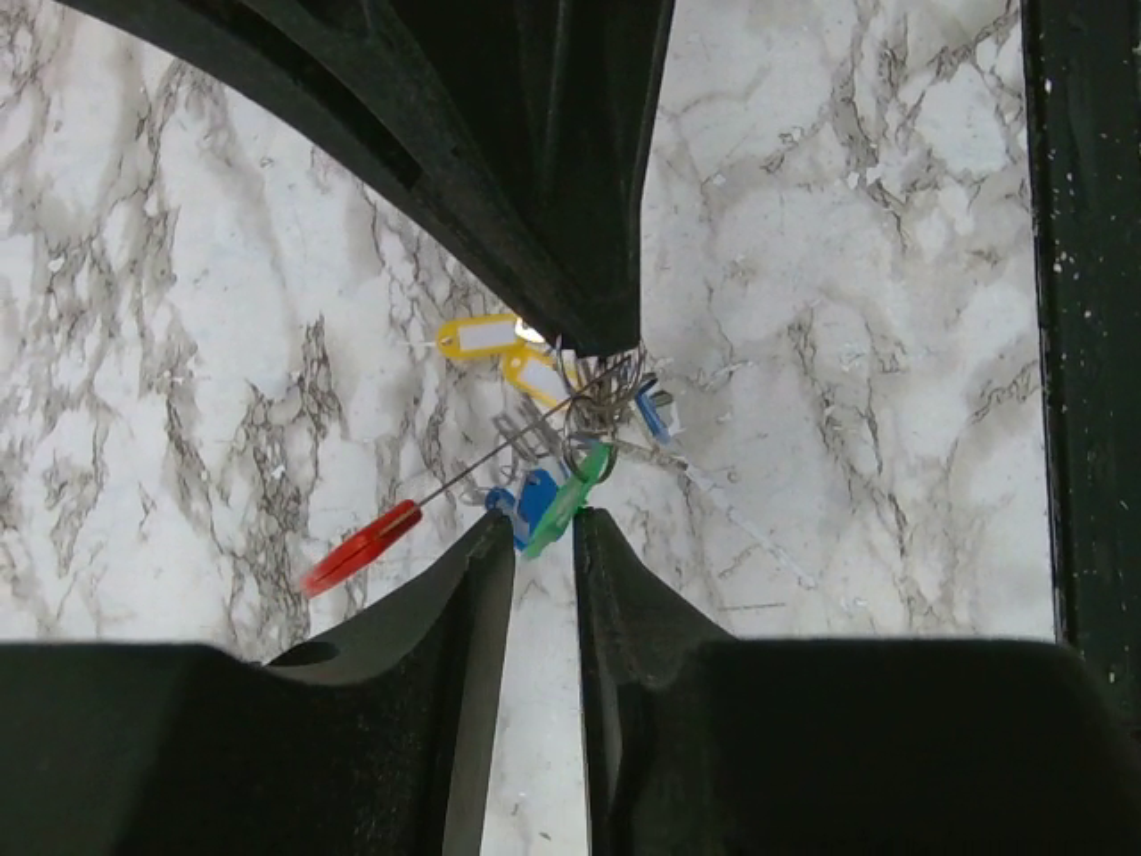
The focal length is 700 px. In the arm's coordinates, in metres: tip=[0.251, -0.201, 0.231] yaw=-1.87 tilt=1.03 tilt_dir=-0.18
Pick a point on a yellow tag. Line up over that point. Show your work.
Yellow tag: at (476, 337)
Spot straight below the gripper: (643, 532)
Offset right in the image ≈ -0.085 m
Offset up in the image ≈ 0.103 m
Image right, in the arm's axes = (cos(yaw), sin(yaw)) = (cos(-1.87), sin(-1.87)) = (-0.295, -0.956)
Image up, in the arm's axes = (-sin(yaw), cos(yaw)) = (0.956, -0.295)
Move = offset right × image right + offset up × image up = -0.085 × (-0.295, -0.956) + 0.103 × (0.956, -0.295) = (0.124, 0.051) m
New position = tip + move = (0.251, -0.201) + (0.124, 0.051) = (0.375, -0.150) m
Length of the move = √(0.124² + 0.051²) = 0.134 m
Already lined up (within 0.02 m)? 0.134 ≥ 0.02, so no
